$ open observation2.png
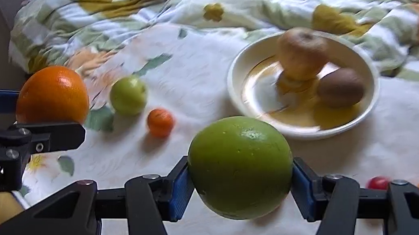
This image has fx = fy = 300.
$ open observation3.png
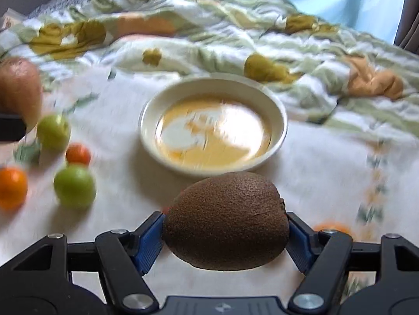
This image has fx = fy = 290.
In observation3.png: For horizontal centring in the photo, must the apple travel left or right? right
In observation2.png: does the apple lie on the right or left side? right
